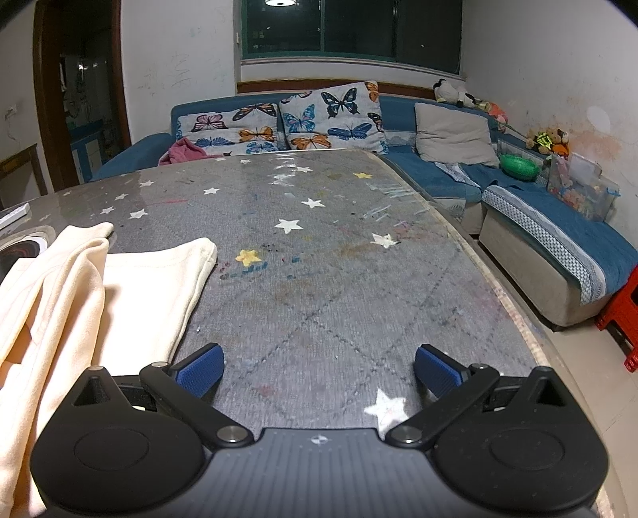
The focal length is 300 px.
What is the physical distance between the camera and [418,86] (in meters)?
1.86

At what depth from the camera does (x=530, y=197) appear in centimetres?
119.1

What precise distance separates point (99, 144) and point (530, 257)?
395.1 centimetres

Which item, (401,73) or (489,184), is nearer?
(489,184)

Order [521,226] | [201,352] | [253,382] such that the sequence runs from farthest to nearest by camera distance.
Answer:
[521,226] → [253,382] → [201,352]

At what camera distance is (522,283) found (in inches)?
44.73

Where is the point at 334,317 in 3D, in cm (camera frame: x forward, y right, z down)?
(18.1, 0.9, 2.5)

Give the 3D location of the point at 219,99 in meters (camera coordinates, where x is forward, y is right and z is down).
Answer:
(1.497, -0.603, -1.073)

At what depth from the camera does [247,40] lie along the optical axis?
6.022ft

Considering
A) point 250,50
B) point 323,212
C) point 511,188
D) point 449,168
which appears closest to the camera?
point 323,212

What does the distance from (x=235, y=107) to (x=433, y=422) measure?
1.83 m

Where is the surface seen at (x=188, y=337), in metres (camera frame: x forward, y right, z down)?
(0.165, -0.079, 0.037)

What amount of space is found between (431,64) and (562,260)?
2296 mm

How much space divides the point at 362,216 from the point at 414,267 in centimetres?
9.0

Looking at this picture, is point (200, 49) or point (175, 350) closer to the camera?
point (175, 350)

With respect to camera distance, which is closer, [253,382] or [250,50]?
[253,382]

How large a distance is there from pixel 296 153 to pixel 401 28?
2582 mm

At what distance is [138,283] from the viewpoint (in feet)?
0.62

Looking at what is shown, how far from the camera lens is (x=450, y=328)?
0.564 ft

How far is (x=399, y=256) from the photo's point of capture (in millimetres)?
234

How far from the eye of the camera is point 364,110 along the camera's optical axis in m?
1.55

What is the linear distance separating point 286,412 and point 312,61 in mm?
2436

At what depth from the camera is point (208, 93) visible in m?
1.55
